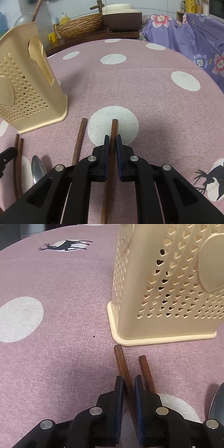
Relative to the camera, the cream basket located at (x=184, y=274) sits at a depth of 9.2cm.
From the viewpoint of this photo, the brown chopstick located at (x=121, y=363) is 13.9cm away.
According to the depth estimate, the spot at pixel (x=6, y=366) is 12.7cm from the camera.
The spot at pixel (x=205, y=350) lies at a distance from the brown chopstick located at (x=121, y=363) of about 9.9cm.
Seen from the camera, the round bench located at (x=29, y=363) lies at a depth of 13.2cm.
